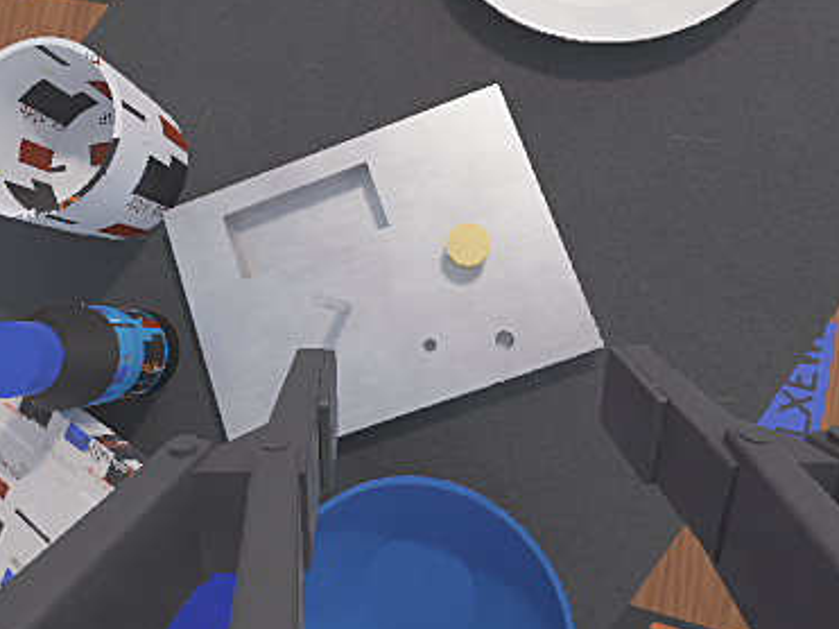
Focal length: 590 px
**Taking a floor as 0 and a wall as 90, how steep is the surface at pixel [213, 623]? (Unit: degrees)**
0°.

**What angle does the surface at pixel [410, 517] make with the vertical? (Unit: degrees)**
51°.

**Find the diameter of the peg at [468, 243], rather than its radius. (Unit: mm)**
21 millimeters.

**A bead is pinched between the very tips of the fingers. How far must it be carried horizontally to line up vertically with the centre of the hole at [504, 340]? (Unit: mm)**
23 millimeters.

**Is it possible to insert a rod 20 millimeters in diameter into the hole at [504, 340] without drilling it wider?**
Nope.

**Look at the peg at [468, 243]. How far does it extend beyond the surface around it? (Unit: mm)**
13 millimeters.

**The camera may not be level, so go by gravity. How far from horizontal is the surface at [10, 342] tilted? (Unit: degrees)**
0°.

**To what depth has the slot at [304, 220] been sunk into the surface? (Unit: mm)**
17 millimeters.

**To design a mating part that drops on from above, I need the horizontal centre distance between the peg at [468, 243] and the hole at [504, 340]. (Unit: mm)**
49 millimeters.

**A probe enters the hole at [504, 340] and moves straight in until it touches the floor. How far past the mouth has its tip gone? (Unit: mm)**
9 millimeters.

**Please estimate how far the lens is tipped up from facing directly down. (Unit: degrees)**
4°.

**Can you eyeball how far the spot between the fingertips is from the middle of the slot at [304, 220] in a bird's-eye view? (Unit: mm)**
107 millimeters.

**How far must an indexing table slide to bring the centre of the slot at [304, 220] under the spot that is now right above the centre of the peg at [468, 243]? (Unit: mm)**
86 millimeters.

